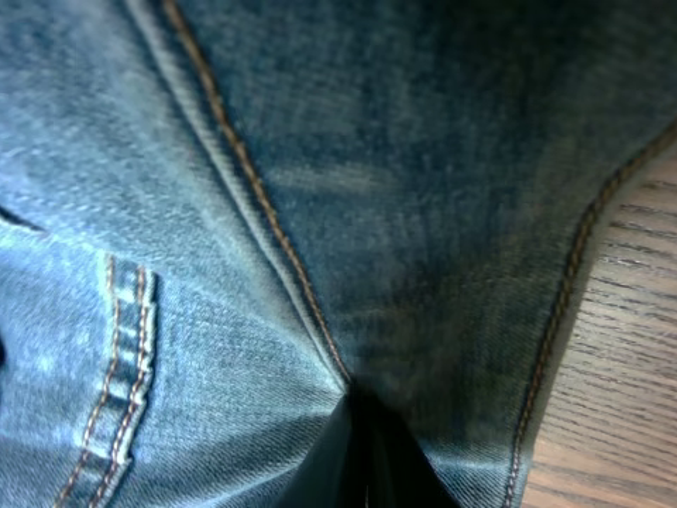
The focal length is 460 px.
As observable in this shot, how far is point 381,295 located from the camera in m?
0.097

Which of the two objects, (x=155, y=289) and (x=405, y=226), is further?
(x=155, y=289)

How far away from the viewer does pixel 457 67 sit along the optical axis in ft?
0.226

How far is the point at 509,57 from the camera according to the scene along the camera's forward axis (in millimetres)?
65

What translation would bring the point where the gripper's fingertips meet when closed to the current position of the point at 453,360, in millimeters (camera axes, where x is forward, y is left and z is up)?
(2, -19, 12)

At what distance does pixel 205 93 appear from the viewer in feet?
0.287

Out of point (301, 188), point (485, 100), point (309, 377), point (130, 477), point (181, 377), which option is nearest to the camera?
point (485, 100)

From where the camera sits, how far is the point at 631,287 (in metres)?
0.081

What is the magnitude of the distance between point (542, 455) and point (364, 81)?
10.2 centimetres

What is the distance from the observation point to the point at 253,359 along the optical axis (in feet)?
0.416

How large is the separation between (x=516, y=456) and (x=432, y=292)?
0.055m

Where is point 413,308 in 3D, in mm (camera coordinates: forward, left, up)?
(95, -16, -11)

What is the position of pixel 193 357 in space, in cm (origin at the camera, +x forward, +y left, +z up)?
(13.6, 4.2, -3.0)

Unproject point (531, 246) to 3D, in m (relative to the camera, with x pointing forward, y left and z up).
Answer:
(0.084, -0.036, 0.001)

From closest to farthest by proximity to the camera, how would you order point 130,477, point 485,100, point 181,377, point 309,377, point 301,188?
1. point 485,100
2. point 301,188
3. point 309,377
4. point 181,377
5. point 130,477

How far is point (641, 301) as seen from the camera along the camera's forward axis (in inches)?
3.20

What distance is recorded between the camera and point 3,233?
0.134m

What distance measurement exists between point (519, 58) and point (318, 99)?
34mm

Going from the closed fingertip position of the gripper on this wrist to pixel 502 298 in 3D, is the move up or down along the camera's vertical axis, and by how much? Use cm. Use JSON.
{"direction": "up", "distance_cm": 2.6}

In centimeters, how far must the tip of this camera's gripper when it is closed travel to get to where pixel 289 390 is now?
3.4

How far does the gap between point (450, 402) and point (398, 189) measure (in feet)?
0.162

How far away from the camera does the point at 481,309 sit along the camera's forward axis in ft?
0.301

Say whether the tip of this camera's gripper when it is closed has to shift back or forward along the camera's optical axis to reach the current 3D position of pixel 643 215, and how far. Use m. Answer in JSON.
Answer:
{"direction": "back", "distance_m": 0.021}

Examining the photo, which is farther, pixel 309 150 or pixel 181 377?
pixel 181 377

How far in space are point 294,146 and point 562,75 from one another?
47 millimetres

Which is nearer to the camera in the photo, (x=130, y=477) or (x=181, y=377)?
(x=181, y=377)

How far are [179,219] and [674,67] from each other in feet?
0.321
